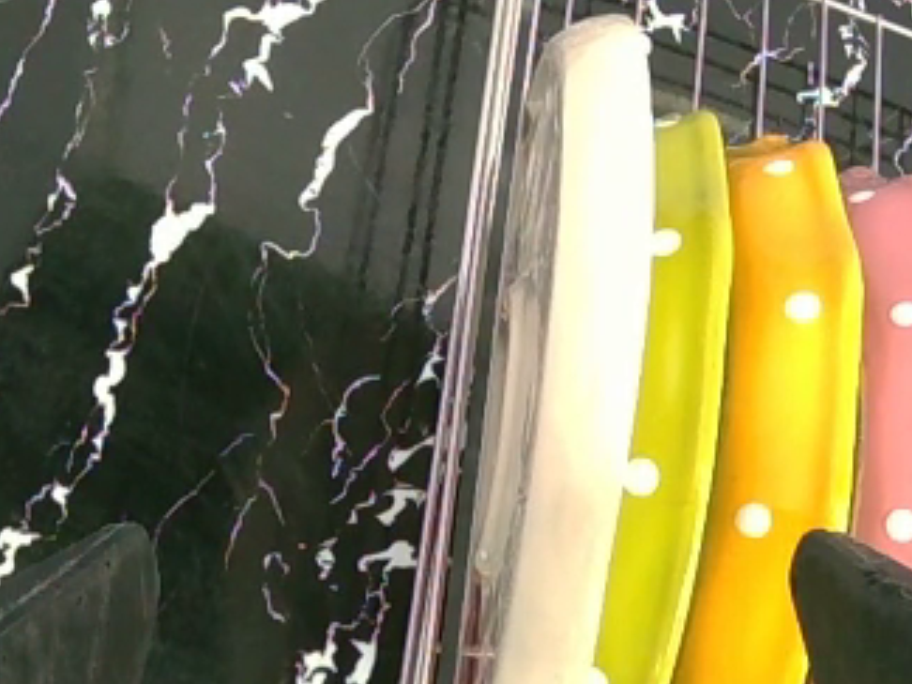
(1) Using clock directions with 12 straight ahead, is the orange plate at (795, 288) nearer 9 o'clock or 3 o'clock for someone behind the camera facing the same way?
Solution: 3 o'clock
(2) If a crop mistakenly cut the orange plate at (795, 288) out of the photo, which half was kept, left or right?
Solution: left
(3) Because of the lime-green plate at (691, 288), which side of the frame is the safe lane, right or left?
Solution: left
